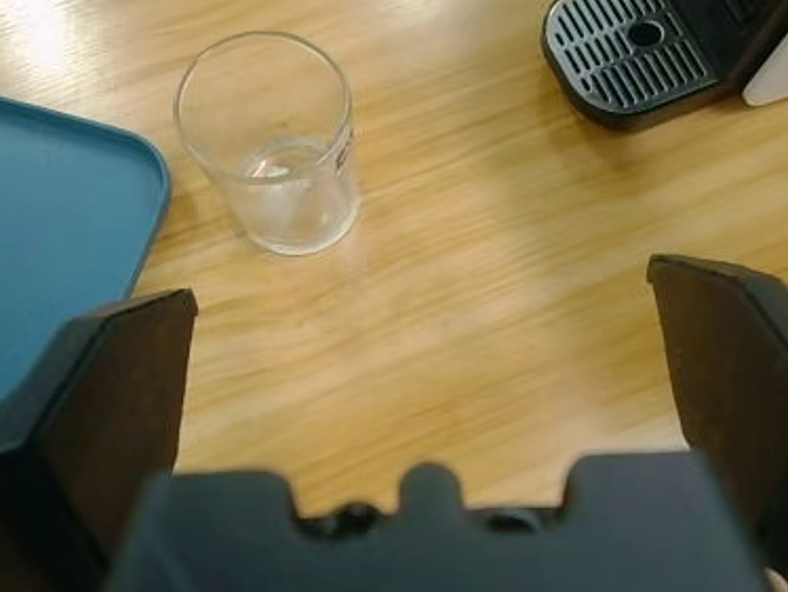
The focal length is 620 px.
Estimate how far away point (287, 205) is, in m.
0.28
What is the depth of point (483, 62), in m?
0.36
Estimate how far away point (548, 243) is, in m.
0.33
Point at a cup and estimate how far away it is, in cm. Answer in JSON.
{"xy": [262, 97], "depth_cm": 31.5}
